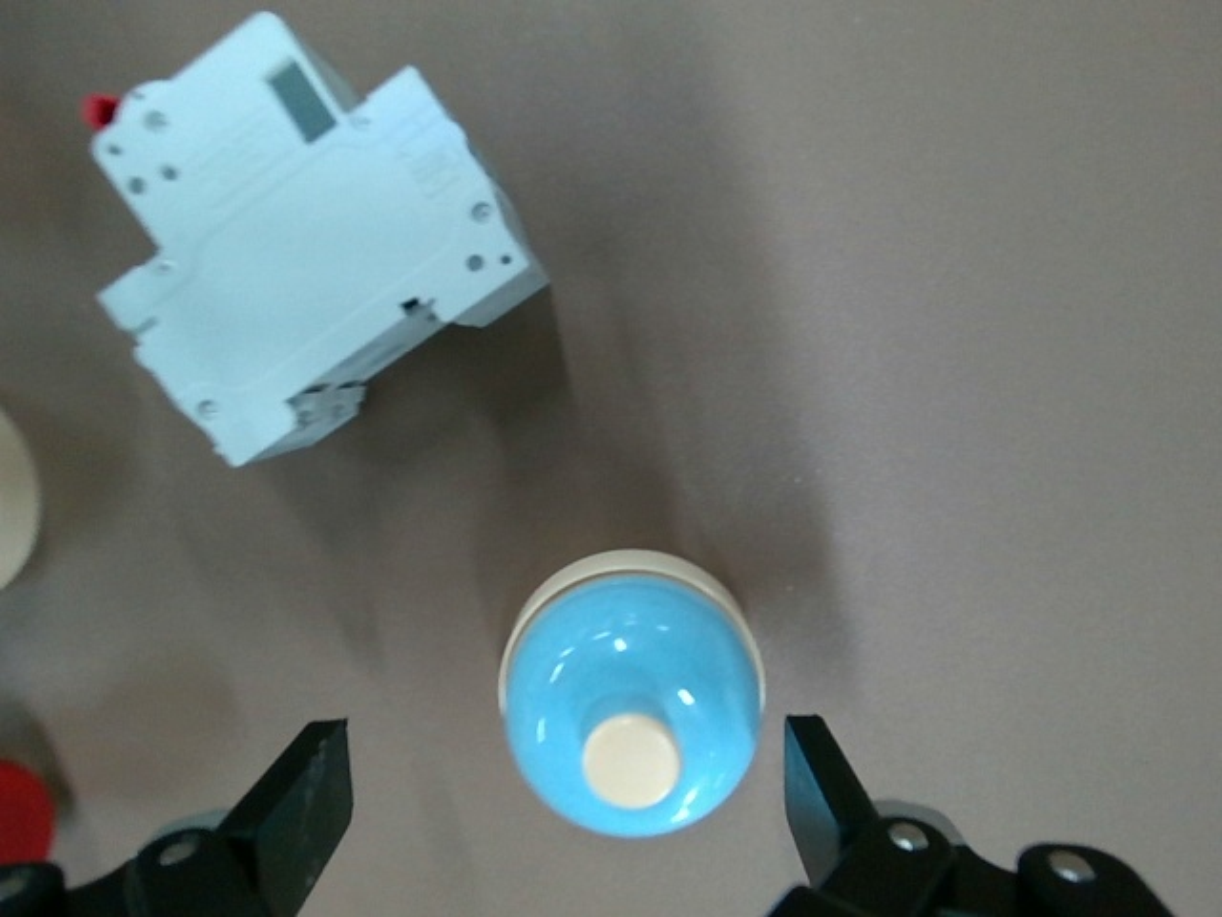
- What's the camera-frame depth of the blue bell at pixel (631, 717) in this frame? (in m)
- 0.149 metres
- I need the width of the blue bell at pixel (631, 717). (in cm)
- 5.9 centimetres
